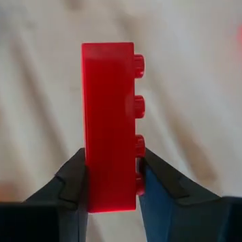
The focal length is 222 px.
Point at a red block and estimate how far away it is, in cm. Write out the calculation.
Location: (109, 126)
Edges: (112, 42), (115, 211)
Size in pixels = √((115 - 112)² + (211 - 42)²) = 169 px
Physical size ≈ 6.5 cm
Depth = focal length × physical size / size in pixels = 222 × 6.5 / 169 = 8.5 cm
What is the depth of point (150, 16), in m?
0.182
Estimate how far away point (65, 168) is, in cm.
8.1
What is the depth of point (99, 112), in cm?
8.4
